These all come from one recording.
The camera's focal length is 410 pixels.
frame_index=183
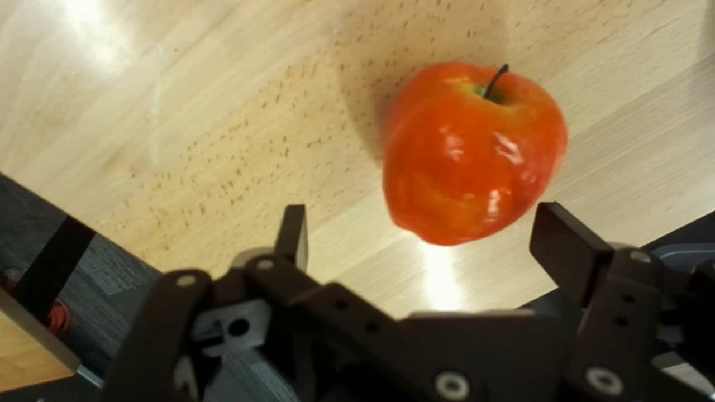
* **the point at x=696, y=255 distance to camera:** 1.148 meters
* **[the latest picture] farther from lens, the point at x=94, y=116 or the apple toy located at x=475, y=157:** the point at x=94, y=116
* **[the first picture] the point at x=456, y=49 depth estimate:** 0.197 meters
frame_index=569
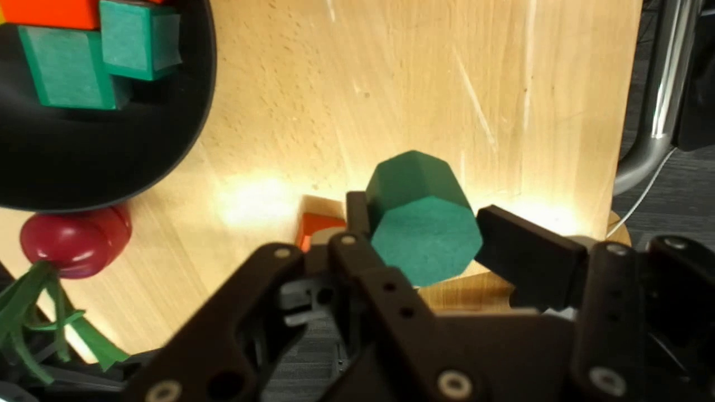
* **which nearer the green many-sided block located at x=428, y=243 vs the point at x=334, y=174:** the green many-sided block located at x=428, y=243
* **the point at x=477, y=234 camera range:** 0.147 meters
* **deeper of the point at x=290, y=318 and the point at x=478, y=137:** the point at x=478, y=137
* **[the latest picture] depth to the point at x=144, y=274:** 0.315 meters
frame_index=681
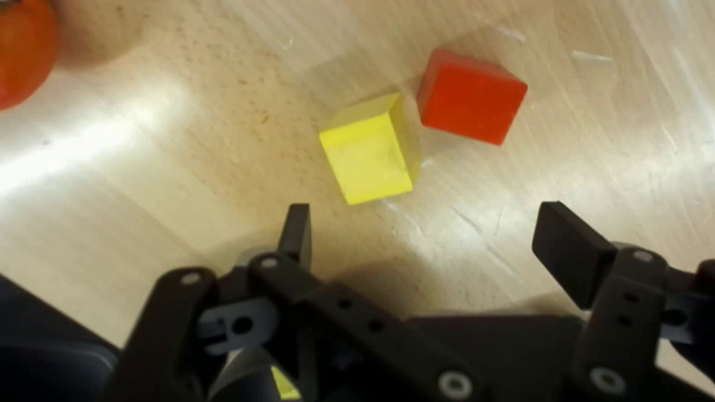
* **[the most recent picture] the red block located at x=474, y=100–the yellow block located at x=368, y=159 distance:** 0.052 meters
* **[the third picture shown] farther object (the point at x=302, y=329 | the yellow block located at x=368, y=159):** the yellow block located at x=368, y=159
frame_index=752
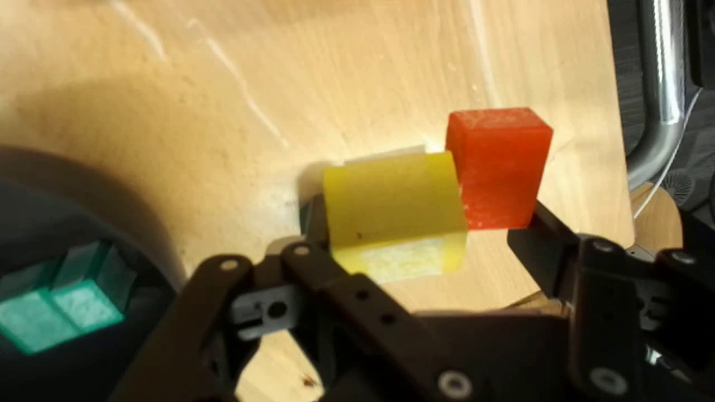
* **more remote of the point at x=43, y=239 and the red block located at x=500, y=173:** the point at x=43, y=239
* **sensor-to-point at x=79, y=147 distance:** 0.220 meters
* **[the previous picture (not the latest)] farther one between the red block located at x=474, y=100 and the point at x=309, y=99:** the point at x=309, y=99
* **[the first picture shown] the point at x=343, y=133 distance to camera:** 0.218 meters
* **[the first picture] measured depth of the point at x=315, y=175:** 0.231 meters
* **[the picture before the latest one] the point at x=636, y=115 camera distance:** 0.205 meters
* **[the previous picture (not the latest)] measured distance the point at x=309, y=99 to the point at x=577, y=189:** 0.153 meters
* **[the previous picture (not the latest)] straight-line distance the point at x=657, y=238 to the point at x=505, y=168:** 0.098 meters
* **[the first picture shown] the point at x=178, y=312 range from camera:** 0.093 meters
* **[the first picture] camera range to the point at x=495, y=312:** 0.095 meters
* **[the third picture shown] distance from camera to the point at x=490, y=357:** 0.082 meters
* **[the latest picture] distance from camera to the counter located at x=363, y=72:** 0.224 meters
